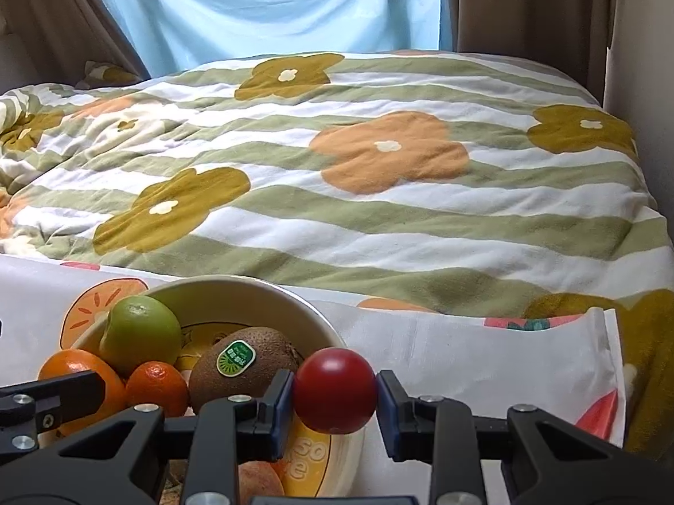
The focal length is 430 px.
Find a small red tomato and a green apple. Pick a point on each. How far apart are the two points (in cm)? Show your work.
Small red tomato: at (333, 385), depth ≈ 13.0 cm
Green apple: at (142, 328), depth ≈ 22.7 cm
Difference across the image ≈ 10.9 cm
Depth difference = 22.7 - 13.0 = 9.7 cm
Total distance = √(difference across the image² + depth difference²) = √(10.9² + 9.7²) = 14.6 cm
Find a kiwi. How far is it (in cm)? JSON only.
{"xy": [250, 364], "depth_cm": 20.9}
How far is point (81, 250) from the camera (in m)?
0.702
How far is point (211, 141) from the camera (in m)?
0.867
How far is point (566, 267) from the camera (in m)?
0.495
